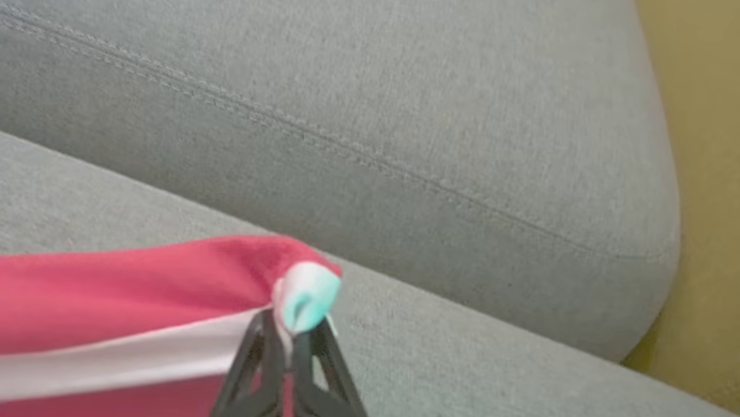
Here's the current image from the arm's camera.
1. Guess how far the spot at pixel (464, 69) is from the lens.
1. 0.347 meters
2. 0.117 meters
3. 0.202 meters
1.
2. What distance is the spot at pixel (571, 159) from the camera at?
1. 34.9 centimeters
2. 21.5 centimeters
1.
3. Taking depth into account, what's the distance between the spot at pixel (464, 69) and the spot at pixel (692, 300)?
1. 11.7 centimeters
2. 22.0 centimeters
2.
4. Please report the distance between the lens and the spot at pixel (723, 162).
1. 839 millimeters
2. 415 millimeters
2.
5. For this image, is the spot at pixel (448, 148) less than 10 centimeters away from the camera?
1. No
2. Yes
1.
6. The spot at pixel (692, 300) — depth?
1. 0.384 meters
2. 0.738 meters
1.
